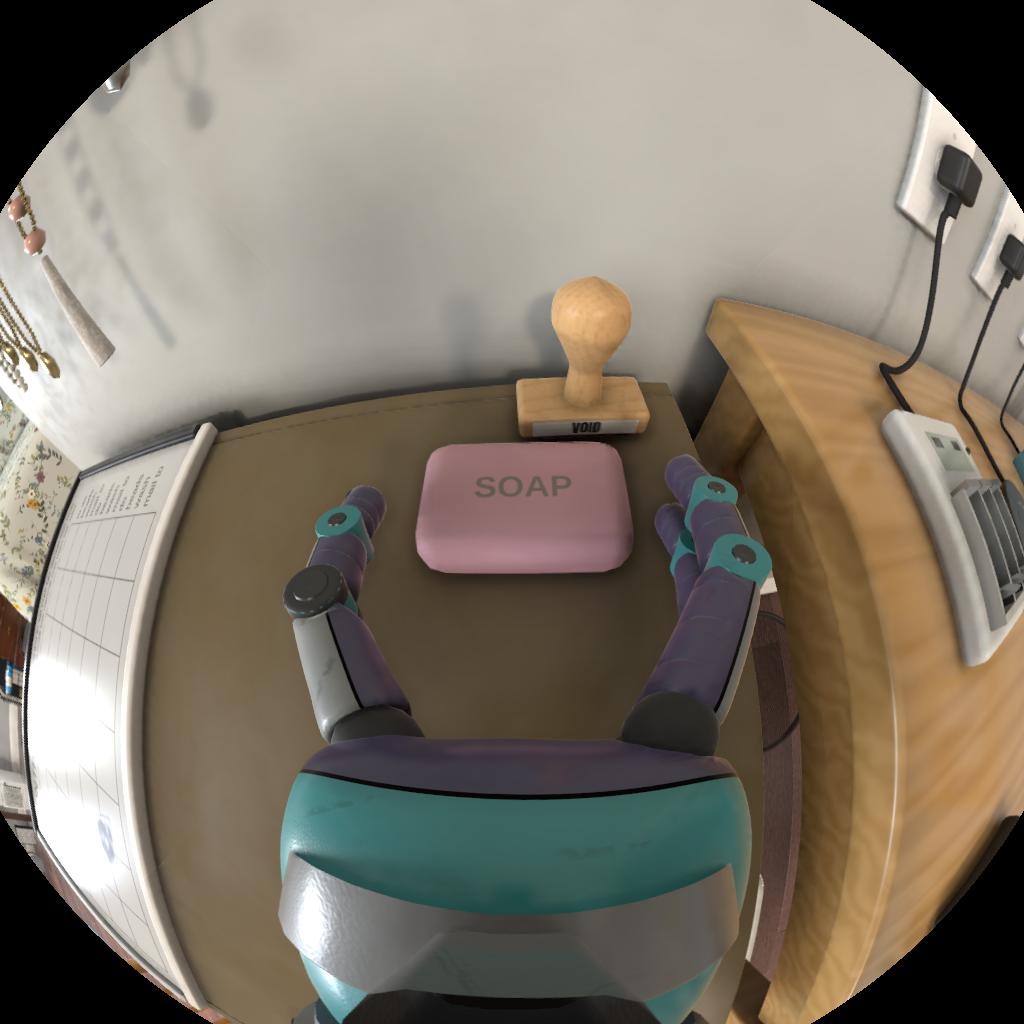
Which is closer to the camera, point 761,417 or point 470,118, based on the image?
point 470,118

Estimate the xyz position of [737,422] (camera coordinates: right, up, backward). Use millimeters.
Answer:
(146, 58, -195)

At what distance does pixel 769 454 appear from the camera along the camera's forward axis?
0.589 feet

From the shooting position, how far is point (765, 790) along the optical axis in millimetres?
540

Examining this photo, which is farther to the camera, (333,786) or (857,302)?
(857,302)

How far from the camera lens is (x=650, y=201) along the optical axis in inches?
4.77

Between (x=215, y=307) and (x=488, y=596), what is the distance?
0.800 ft

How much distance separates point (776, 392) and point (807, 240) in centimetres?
11.8

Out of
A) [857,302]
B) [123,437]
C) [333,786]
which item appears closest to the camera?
[333,786]

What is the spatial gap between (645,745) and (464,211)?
0.205m

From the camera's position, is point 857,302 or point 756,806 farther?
point 857,302

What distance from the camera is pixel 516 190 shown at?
0.121 metres

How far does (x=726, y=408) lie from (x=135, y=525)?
1.386ft

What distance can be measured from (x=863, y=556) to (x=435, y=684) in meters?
0.168

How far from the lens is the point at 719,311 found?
0.165 m

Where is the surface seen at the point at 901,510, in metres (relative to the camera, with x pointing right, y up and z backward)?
(0.171, 0.001, -0.089)

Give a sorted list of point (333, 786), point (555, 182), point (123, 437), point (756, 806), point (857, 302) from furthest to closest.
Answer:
1. point (123, 437)
2. point (857, 302)
3. point (555, 182)
4. point (756, 806)
5. point (333, 786)

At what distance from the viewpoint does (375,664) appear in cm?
6.3

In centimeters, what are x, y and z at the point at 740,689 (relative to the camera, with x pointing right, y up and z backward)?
(8.9, -6.9, -10.7)

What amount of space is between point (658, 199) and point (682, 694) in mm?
204

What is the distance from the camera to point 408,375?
0.223 metres

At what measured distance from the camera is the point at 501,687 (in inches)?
4.59

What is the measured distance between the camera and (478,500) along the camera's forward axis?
0.408 ft
